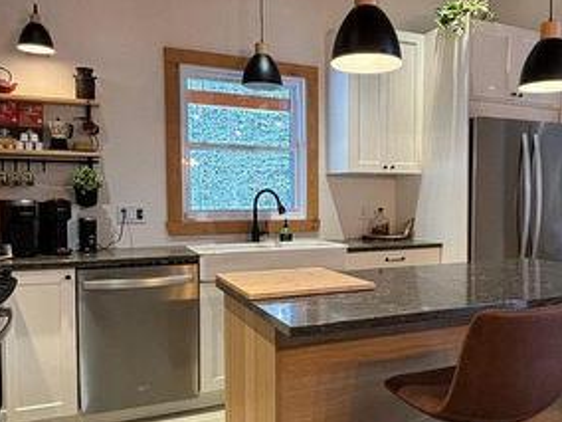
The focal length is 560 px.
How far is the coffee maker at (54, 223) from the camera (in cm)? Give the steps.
Opposite edges: (55, 198), (54, 255)
Actual size ~ 32.6 cm
Apparent size = sqrt((55 - 54)**2 + (255 - 198)**2) = 57 px
Depth = focal length * actual size / apparent size = 560 * 32.6 / 57 = 320.3 cm
